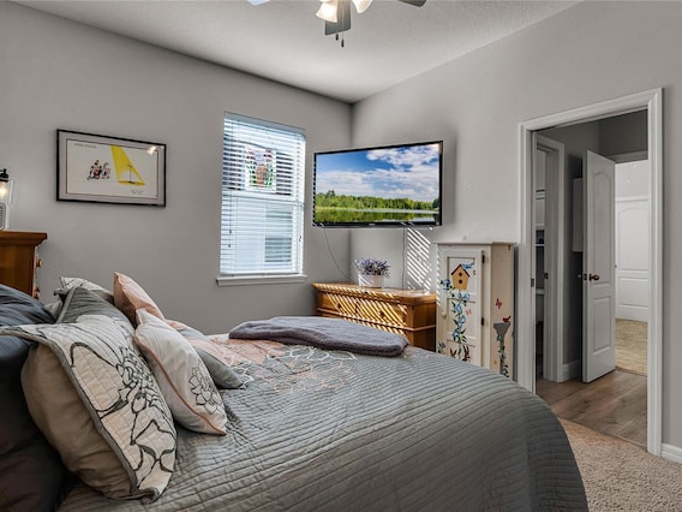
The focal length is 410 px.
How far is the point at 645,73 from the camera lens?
8.02 ft

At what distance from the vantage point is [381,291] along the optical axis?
3671mm

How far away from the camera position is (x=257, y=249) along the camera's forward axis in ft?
13.0

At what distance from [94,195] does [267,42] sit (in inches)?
70.1

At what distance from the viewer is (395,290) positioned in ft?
12.6

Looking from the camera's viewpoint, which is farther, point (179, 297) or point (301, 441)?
point (179, 297)

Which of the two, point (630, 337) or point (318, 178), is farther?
point (630, 337)

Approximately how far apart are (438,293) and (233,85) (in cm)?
261

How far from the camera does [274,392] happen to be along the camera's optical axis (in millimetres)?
1398

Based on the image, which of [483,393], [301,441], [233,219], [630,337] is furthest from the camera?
[630,337]

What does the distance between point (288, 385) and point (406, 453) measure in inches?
20.7

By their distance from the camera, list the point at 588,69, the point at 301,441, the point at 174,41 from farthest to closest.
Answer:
the point at 174,41 > the point at 588,69 > the point at 301,441

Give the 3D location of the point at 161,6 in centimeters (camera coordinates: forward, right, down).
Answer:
(277, -122, -170)

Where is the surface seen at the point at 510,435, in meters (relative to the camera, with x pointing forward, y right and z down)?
(1.32, 0.55, 0.58)

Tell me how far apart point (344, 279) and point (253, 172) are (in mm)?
1542

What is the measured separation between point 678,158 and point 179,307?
11.8 feet

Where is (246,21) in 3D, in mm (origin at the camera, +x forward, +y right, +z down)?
(2937, -683, -1697)

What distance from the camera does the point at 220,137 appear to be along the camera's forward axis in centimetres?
366

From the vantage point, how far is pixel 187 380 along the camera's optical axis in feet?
3.78

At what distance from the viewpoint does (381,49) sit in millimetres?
3374

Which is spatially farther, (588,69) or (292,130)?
(292,130)

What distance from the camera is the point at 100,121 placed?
10.0 ft

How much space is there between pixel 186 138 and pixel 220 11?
42.0 inches
